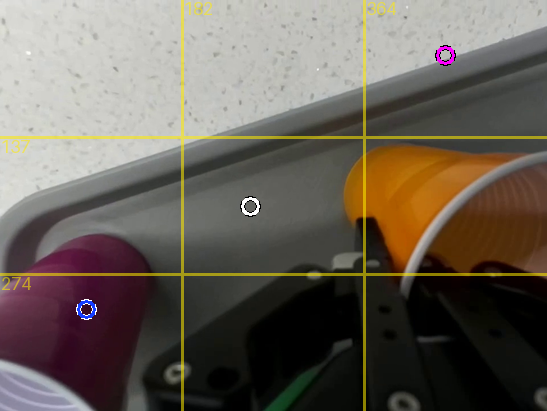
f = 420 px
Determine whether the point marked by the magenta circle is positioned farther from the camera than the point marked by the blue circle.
Yes.

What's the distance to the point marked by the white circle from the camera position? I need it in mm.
244

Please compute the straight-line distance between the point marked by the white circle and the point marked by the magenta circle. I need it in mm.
136

